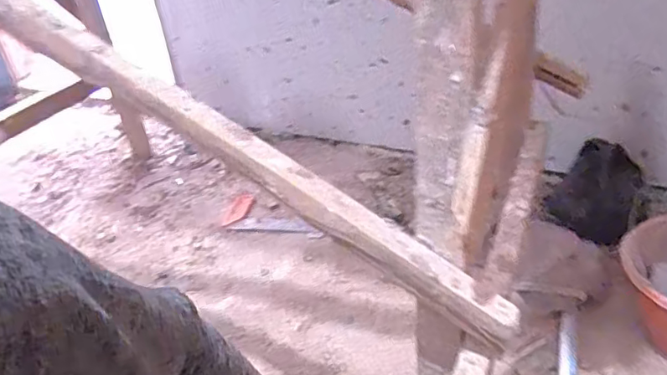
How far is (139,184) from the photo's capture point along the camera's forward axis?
57.41 inches

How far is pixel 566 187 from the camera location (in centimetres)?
119.2

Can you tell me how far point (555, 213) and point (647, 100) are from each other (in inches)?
11.88

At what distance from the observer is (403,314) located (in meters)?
1.028

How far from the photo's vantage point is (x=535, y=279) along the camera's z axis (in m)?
0.916

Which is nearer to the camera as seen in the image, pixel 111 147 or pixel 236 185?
pixel 236 185

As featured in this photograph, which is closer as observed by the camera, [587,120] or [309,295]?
[309,295]

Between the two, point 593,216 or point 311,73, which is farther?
point 311,73

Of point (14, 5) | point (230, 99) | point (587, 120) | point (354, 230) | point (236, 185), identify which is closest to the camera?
point (354, 230)

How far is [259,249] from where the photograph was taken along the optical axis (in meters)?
1.198

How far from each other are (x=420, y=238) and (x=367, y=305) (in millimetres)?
487

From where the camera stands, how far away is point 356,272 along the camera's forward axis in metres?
1.118

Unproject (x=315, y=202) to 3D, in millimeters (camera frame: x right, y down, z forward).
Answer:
(-19, 16, 580)

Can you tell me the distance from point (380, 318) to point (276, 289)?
211 millimetres

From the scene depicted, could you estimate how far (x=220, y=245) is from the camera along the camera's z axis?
1.228 metres

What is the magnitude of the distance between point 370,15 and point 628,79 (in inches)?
22.19

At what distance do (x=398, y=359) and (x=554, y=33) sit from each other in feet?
2.415

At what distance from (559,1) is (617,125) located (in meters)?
0.308

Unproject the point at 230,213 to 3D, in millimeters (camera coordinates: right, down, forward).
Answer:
(-249, 62, 1321)

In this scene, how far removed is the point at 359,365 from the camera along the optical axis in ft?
3.125

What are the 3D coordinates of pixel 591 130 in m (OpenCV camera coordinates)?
(0.576, -0.126, 1.220)

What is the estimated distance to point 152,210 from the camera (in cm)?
136.1

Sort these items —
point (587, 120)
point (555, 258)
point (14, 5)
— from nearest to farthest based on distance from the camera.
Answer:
point (14, 5), point (555, 258), point (587, 120)
